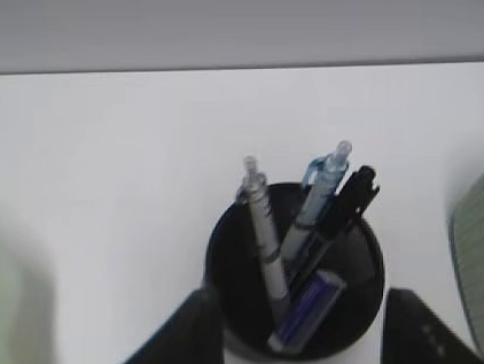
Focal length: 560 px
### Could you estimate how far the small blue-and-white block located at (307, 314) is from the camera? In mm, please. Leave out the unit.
249

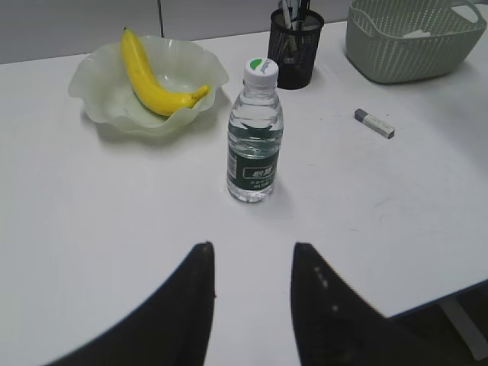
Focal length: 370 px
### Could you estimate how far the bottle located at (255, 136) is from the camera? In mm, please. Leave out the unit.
374

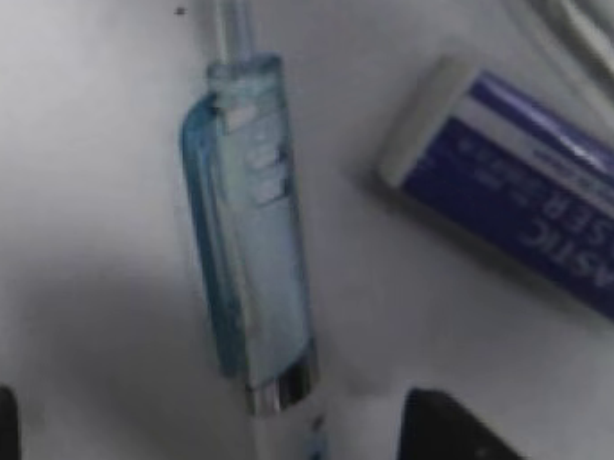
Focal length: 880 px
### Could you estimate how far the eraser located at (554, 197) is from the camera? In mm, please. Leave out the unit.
124

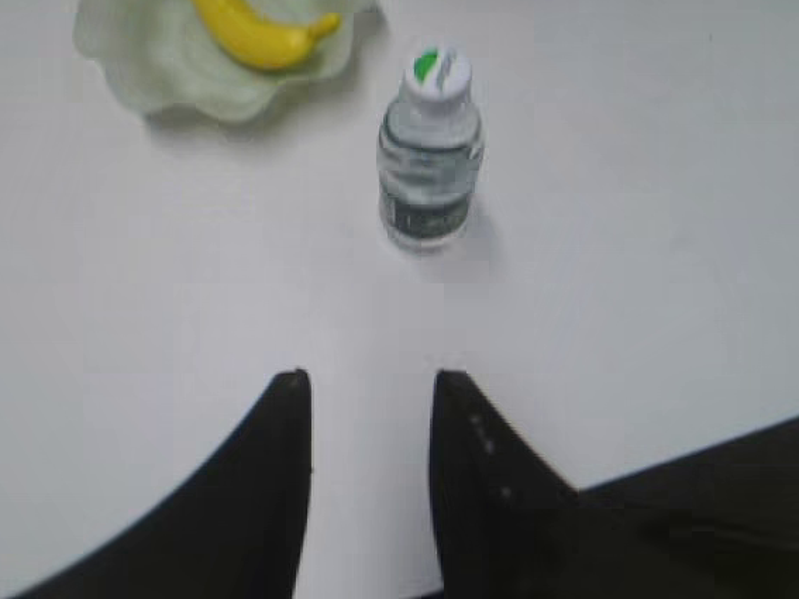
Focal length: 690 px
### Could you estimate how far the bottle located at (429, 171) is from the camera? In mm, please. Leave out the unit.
358

